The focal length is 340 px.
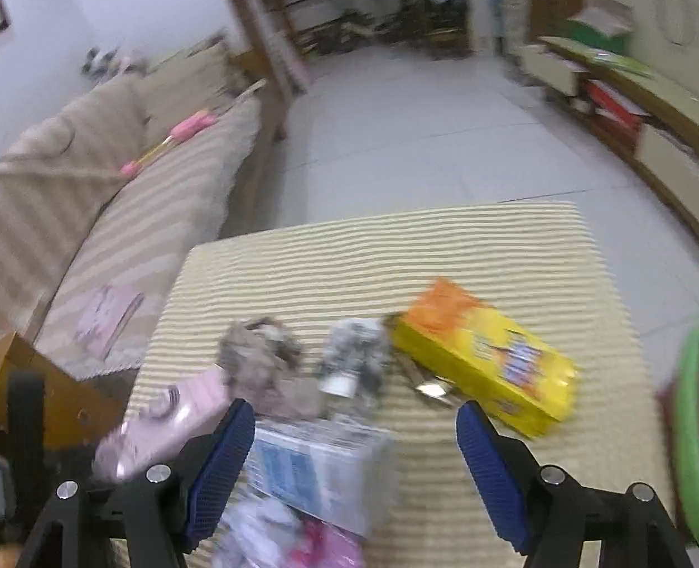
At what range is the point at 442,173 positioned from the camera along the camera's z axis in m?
1.253

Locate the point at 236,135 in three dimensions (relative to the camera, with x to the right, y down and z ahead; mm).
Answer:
(-393, -527, 1083)

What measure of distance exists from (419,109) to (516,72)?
3.400 feet

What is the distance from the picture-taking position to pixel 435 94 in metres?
1.862

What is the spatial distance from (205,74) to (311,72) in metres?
2.161

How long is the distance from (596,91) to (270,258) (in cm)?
155.7

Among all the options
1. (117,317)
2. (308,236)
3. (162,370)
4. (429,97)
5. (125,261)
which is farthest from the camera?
(429,97)

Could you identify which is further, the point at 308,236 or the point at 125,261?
the point at 125,261

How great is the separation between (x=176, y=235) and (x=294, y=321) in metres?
0.473

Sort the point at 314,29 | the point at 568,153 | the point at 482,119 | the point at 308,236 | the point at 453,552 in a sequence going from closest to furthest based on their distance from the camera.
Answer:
the point at 453,552, the point at 308,236, the point at 568,153, the point at 482,119, the point at 314,29

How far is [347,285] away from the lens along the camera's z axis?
35.7 cm

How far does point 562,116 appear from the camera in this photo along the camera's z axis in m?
1.416

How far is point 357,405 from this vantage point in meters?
0.231

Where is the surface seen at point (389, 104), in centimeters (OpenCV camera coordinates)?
(23.4, -110.4, 188.1)

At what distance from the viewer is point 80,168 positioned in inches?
34.99

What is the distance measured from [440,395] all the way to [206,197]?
73.9cm

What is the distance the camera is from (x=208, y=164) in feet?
2.932

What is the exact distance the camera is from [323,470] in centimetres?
15.4

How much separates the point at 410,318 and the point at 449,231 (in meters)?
0.180

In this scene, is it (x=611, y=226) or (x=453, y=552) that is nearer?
(x=453, y=552)

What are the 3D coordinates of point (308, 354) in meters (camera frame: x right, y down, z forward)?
(-0.038, 0.065, 0.312)

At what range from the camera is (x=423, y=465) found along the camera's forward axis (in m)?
0.223

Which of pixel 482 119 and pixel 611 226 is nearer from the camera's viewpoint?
pixel 611 226
